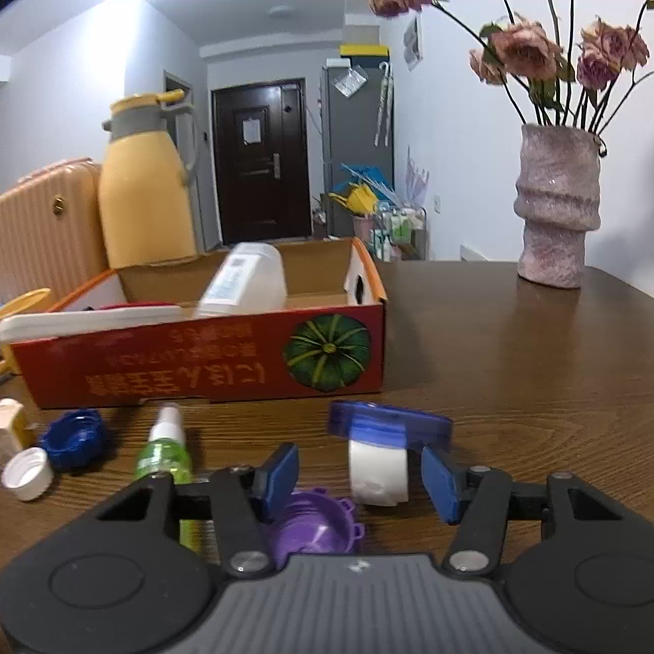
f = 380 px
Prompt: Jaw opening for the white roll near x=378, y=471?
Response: about 0.026 metres

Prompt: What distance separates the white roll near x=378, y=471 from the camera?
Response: about 0.161 metres

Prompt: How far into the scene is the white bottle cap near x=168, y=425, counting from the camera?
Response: about 0.204 metres

